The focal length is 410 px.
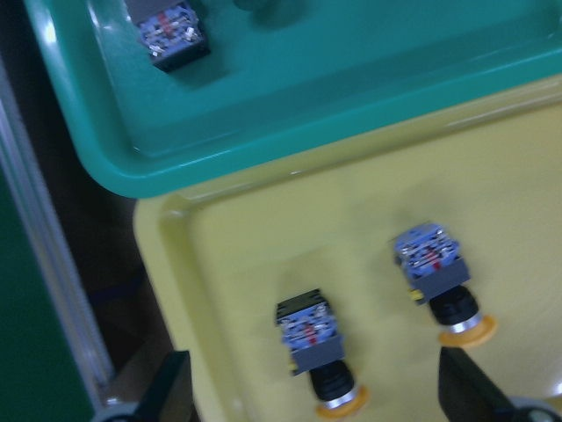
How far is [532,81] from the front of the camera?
0.23 m

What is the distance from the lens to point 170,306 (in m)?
0.25

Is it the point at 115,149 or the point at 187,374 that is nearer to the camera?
the point at 187,374

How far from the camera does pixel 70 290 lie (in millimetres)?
233

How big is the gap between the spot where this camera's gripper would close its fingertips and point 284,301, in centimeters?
11.2

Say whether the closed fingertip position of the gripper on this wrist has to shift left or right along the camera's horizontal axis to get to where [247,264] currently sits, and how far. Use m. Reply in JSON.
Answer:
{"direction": "left", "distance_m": 0.037}

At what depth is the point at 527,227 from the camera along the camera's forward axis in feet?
0.88

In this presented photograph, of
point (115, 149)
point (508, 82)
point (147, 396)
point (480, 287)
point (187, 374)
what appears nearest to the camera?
point (147, 396)

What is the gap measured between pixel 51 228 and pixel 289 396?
188 mm

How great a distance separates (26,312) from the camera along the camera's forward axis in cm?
20.5

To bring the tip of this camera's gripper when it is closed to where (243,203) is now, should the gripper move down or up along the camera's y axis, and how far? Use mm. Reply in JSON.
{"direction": "up", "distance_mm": 63}

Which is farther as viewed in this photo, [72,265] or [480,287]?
[480,287]

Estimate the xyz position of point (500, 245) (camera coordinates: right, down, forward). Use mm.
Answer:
(142, 25, 269)

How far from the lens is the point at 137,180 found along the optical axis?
237 millimetres

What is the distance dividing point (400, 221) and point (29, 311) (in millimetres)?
219

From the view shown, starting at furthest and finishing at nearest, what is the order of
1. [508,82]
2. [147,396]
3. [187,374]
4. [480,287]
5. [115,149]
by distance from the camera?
1. [480,287]
2. [115,149]
3. [508,82]
4. [187,374]
5. [147,396]

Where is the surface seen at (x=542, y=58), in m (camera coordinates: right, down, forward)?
(0.142, -0.083, 0.224)

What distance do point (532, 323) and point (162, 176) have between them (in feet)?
0.86

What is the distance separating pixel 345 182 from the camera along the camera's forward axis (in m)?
0.26

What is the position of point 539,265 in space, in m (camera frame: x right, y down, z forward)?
(0.170, 0.038, 0.271)

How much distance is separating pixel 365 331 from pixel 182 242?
13.7 centimetres

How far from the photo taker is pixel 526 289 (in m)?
0.27

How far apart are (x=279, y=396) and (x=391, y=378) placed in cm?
7.8

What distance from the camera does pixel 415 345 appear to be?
277 millimetres

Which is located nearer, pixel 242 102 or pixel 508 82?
pixel 508 82

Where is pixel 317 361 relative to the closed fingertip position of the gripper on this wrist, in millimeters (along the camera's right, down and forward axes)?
(9, 37, 97)

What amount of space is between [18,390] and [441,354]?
0.674 feet
